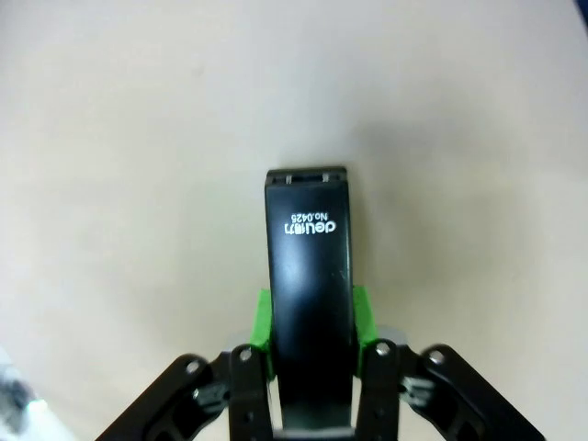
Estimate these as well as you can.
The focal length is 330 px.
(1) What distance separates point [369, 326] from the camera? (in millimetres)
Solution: 114 mm.
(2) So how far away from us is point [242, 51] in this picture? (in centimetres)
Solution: 14.1 cm.
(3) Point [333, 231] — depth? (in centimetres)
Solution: 11.0 cm.
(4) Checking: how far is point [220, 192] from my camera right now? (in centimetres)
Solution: 16.6 cm.
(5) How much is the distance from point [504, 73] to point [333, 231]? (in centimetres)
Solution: 11.8 cm.
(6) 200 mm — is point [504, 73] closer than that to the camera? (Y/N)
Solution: Y.
